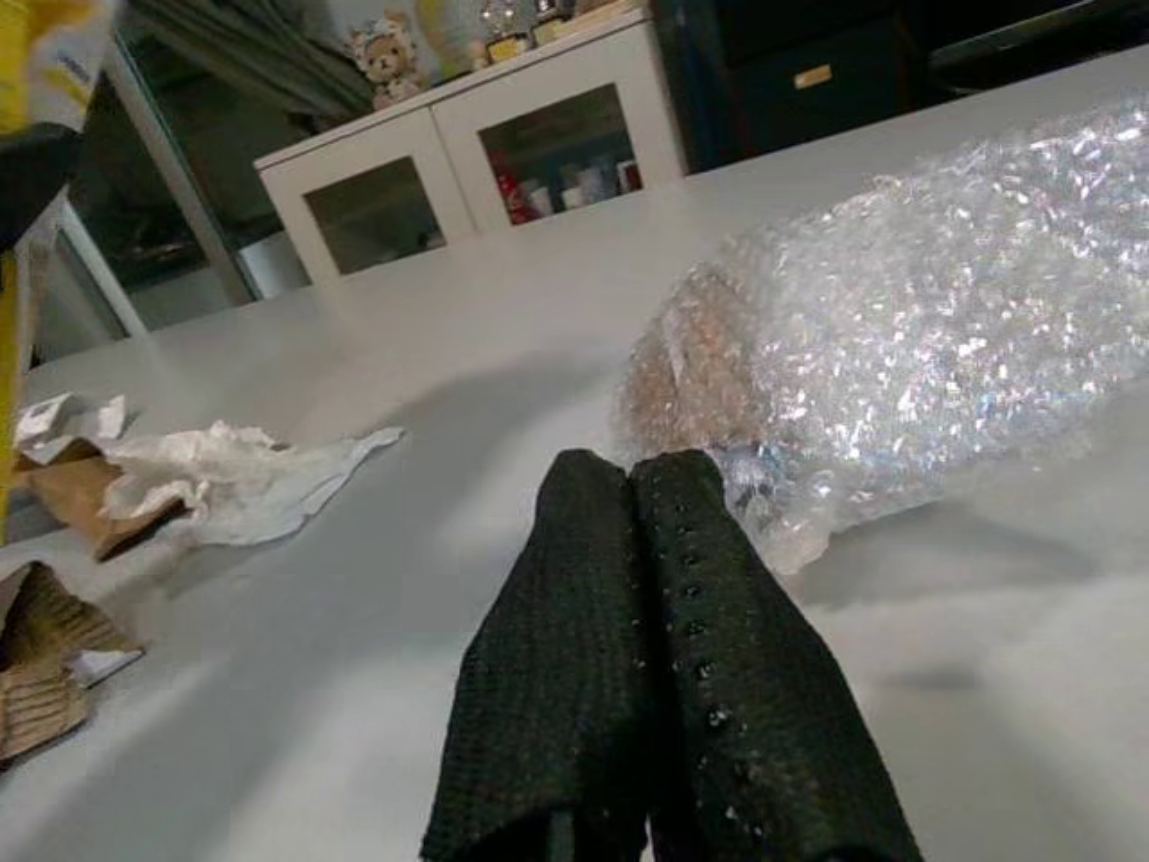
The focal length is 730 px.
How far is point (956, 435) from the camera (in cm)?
15.3
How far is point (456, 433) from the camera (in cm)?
33.8
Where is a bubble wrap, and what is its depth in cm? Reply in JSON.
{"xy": [871, 351], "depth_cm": 16.1}
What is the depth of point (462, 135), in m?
1.16
